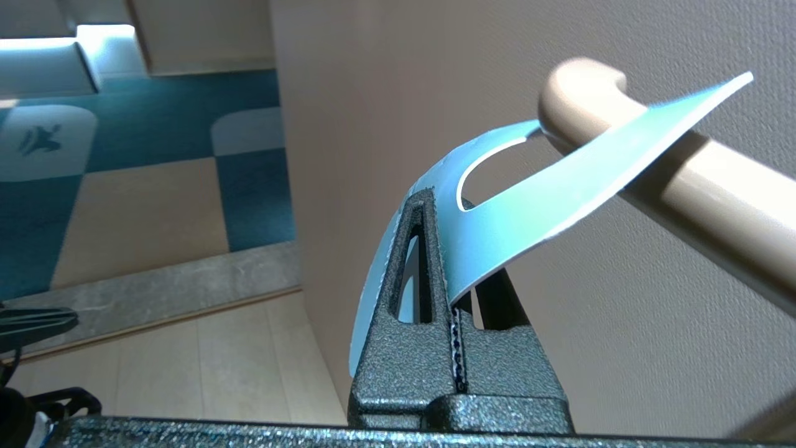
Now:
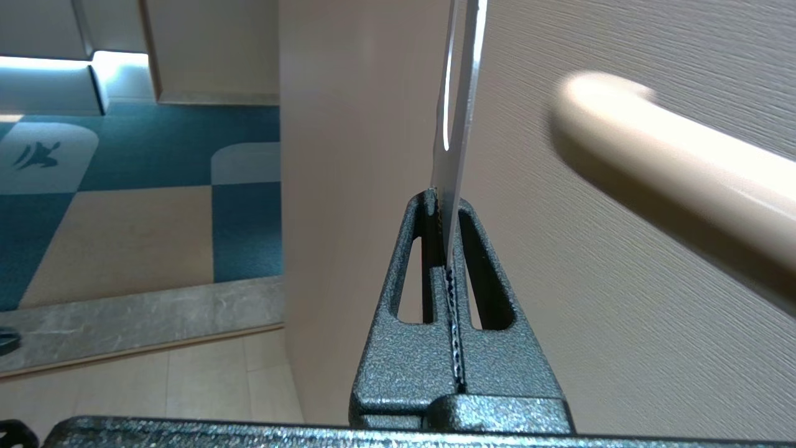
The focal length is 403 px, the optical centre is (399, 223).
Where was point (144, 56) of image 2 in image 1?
[129, 27]
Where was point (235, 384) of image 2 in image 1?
[261, 345]
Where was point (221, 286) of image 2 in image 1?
[236, 255]
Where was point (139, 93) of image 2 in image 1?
[129, 66]
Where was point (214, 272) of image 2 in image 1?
[229, 242]
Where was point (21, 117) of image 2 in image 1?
[16, 101]
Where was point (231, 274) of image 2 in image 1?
[245, 243]
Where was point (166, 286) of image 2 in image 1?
[184, 259]
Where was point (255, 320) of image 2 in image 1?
[273, 285]
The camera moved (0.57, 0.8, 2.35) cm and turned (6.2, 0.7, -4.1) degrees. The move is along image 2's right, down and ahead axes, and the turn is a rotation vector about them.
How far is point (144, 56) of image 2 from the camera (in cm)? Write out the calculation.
Match in image 1: (129, 27)
Lens distortion: small
Corrected for the turn = (129, 27) rotated by (-6.2, -0.7, 4.1) degrees = (147, 59)
Parallax in x = 147 − 144 = 3 px, too small to triangulate
Estimated depth ≈ 236.6 cm
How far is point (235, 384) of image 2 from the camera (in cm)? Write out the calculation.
Match in image 1: (261, 345)
Lens distortion: small
Corrected for the turn = (261, 345) rotated by (-6.2, -0.7, 4.1) degrees = (240, 384)
Parallax in x = 240 − 235 = 5 px, too small to triangulate
Estimated depth ≈ 108.4 cm
